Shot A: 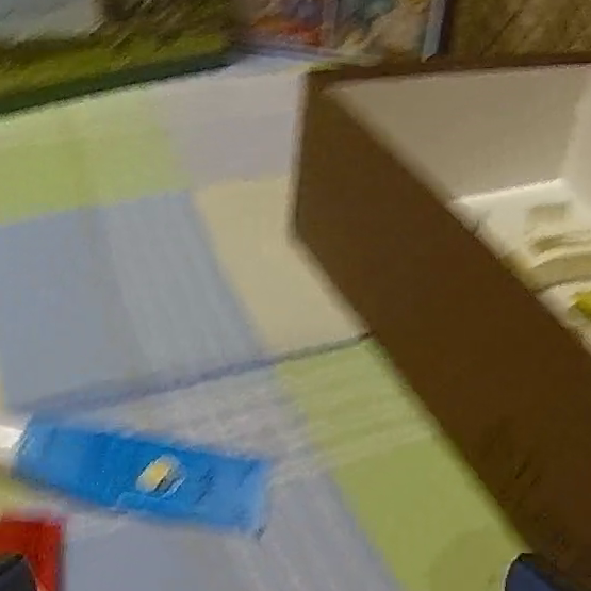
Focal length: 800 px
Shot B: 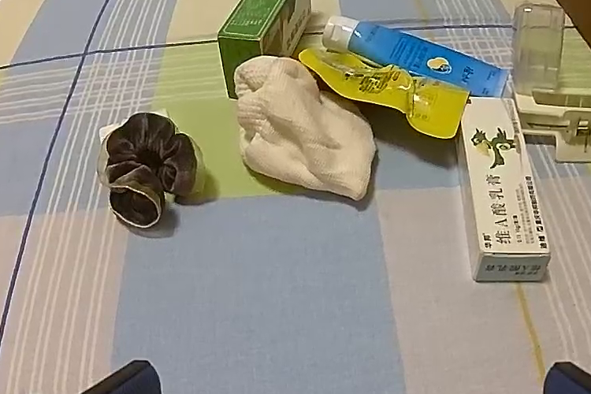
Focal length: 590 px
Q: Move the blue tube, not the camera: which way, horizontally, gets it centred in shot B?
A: left
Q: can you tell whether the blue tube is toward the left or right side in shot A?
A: left
